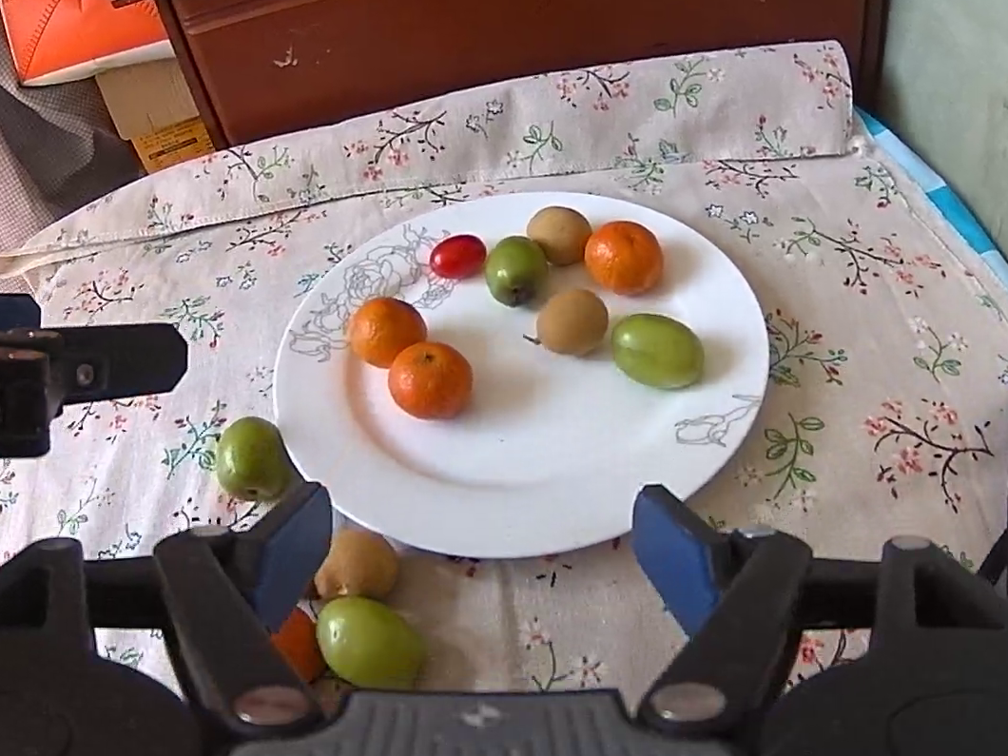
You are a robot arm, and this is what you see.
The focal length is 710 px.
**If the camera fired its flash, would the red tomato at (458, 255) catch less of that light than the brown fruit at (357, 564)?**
yes

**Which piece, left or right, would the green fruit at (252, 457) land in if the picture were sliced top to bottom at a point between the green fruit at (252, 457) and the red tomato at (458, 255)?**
left

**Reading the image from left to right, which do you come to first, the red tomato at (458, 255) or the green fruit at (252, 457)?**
the green fruit

